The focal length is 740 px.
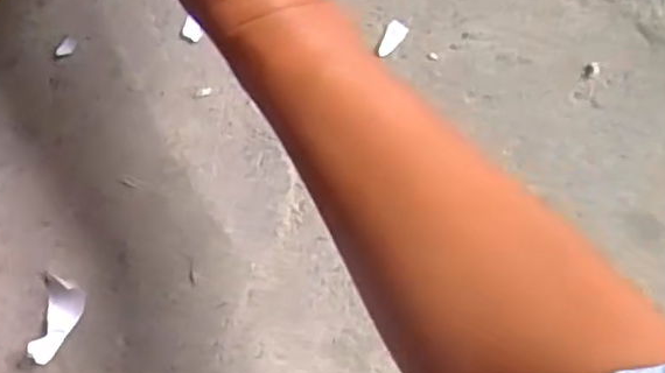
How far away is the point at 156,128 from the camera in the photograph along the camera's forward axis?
46.2 centimetres

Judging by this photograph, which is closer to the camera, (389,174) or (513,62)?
(389,174)

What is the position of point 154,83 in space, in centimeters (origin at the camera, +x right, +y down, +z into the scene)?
(-11.2, -6.5, 46.0)

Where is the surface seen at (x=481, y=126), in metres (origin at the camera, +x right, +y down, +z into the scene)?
(0.088, -0.036, 0.442)

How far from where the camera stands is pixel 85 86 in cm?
46.4

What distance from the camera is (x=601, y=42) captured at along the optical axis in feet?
1.404

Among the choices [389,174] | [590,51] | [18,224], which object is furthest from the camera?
[18,224]

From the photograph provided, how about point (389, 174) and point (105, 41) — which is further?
point (105, 41)

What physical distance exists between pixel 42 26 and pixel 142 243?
0.152 m

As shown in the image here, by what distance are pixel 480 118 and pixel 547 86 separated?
0.138ft

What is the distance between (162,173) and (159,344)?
11.2 centimetres

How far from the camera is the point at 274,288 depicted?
46.1 cm

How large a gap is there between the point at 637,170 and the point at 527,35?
0.101 m

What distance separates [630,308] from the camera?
236 mm

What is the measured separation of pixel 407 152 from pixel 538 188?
7.73 inches

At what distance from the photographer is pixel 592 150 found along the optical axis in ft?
1.431

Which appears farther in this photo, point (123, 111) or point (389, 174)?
point (123, 111)

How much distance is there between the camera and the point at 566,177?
17.25 inches

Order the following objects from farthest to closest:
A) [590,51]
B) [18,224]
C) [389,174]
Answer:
[18,224] → [590,51] → [389,174]

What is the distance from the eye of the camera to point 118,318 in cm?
47.7

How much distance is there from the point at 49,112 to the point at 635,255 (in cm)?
37.0

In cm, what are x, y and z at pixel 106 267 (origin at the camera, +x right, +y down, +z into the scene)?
(-14.7, 5.3, 47.4)

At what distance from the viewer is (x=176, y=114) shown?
46.0 cm
